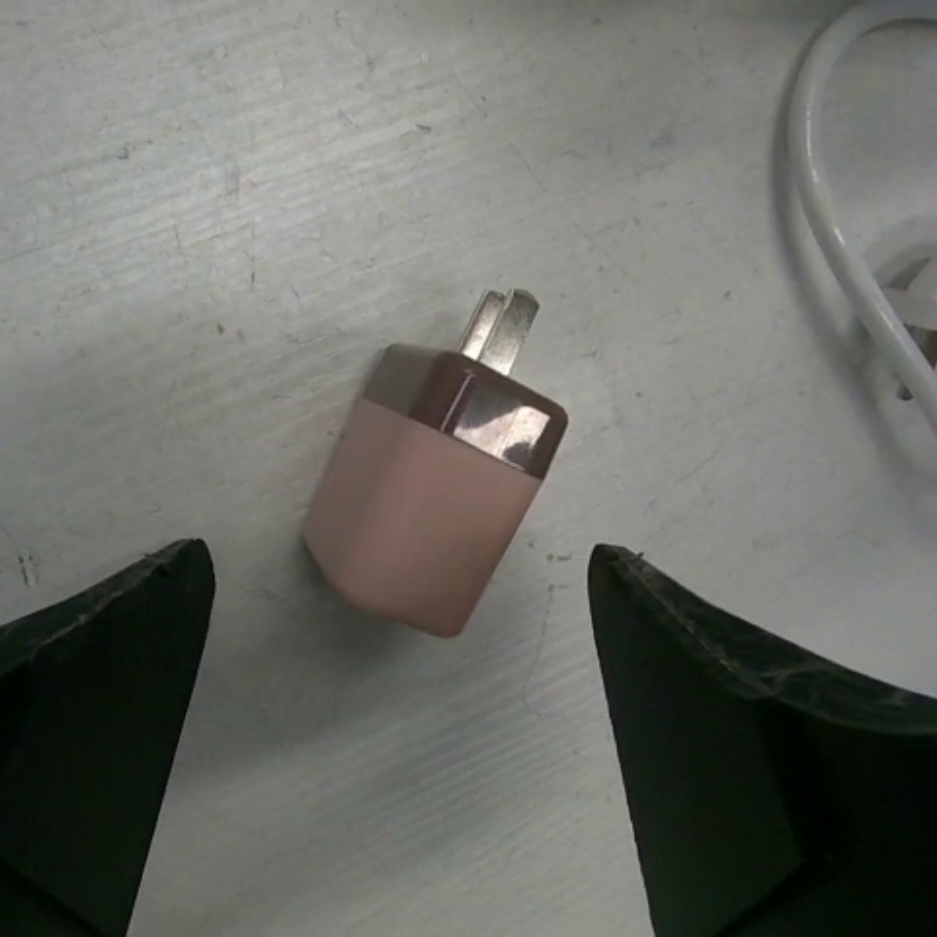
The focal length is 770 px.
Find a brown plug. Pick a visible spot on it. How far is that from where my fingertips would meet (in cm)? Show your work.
Where the fingertips would meet: pixel (396, 562), depth ≈ 14.9 cm
Brown plug: pixel (442, 459), depth ≈ 13.0 cm
Forward = object depth - fingertip depth = 13.0 - 14.9 = -1.9 cm
Right of the fingertips ≈ 0.8 cm
Down from the fingertips ≈ -1.9 cm
Distance = √(forward² + right² + down²) = √((-1.9)² + 0.8² + (-1.9)²) = 2.8 cm
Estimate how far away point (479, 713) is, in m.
0.18
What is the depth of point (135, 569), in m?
0.13
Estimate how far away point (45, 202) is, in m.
0.13
